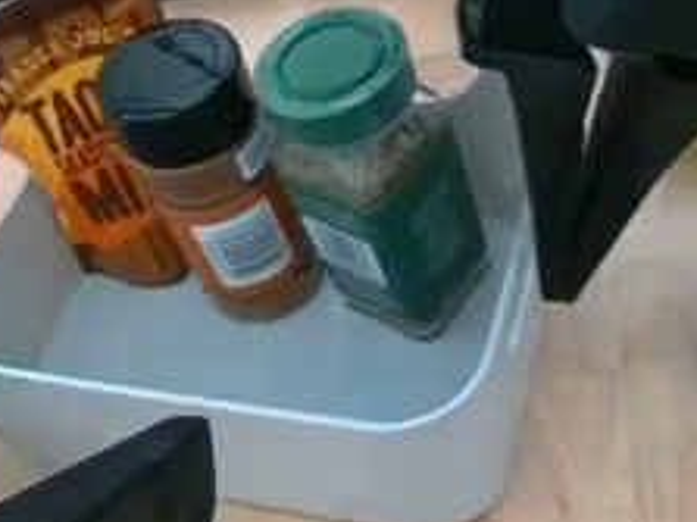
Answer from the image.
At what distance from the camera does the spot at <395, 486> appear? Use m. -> 0.273
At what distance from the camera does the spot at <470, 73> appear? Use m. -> 0.427
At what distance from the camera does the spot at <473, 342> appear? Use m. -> 0.342
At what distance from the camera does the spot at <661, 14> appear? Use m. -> 0.159
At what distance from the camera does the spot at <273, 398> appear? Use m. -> 0.347
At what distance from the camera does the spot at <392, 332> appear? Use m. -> 0.352
